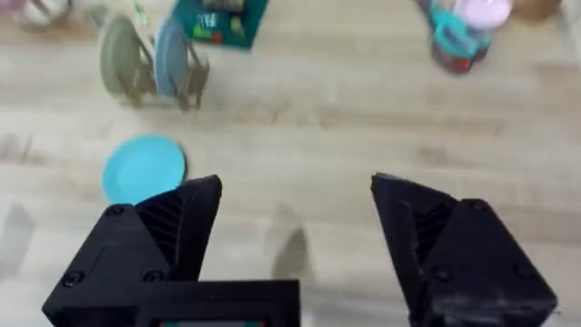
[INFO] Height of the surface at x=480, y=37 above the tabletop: 2.0 centimeters.
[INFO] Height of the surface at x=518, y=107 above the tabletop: 0.0 centimeters.
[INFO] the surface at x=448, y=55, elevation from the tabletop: 1.8 centimeters.
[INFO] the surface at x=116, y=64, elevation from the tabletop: 8.2 centimeters.
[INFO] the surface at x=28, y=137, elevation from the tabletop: 0.0 centimeters.
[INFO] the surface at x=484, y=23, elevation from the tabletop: 1.9 centimeters.
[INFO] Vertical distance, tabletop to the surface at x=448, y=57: 1.6 centimeters.
